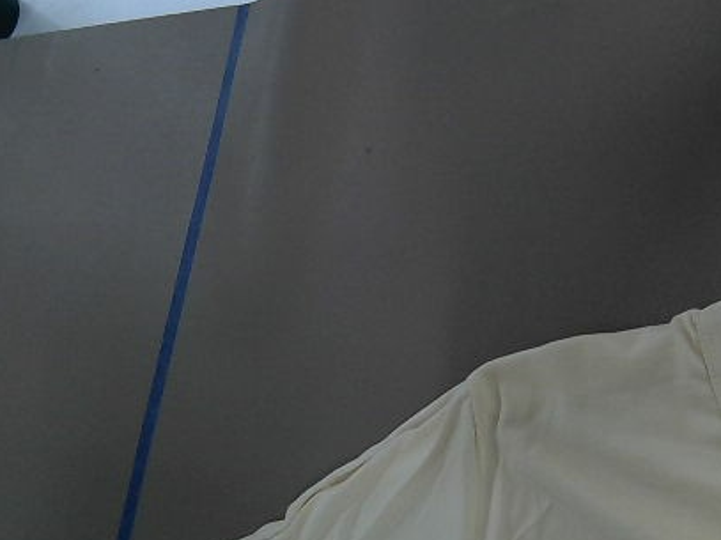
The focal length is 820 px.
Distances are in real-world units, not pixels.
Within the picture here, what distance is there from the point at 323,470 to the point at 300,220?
0.15 meters

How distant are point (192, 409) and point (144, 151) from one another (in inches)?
7.60

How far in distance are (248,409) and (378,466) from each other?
0.300 ft

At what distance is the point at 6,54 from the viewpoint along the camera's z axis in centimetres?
69.3

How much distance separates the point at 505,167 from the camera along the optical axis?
0.44m

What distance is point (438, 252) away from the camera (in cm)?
44.5

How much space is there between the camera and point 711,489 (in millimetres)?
346

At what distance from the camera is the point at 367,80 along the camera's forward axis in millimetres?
502

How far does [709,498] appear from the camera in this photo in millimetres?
345

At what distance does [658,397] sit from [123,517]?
31.8 centimetres

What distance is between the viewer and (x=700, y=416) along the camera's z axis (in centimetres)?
35.7

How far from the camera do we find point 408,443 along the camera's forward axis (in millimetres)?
421

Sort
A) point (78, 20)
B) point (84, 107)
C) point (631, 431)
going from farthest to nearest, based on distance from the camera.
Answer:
point (78, 20)
point (84, 107)
point (631, 431)

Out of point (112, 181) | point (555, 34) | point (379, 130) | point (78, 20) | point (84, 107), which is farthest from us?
point (78, 20)

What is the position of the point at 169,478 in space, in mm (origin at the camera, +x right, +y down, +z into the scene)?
(-113, 123, 488)

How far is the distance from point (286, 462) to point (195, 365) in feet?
0.30

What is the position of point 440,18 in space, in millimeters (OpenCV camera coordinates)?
(48, -151, 489)

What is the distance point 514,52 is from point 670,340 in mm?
186

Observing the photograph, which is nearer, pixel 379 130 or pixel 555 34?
pixel 555 34

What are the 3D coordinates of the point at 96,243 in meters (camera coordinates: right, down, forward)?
(-0.182, -0.018, 0.575)

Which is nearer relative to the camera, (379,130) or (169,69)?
(379,130)

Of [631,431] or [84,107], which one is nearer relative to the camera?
[631,431]

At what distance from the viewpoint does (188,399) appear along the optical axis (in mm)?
497
